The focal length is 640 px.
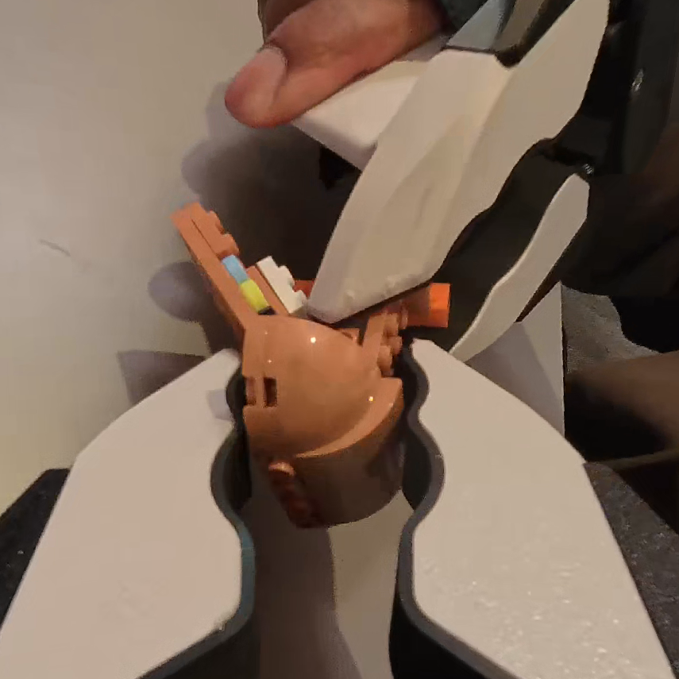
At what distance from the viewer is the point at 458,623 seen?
6.8 cm

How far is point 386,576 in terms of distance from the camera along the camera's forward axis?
177 millimetres

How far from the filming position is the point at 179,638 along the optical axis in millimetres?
66

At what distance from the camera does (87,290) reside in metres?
0.171

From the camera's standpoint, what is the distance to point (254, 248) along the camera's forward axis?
0.700 ft

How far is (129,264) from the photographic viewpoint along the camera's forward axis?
183 mm
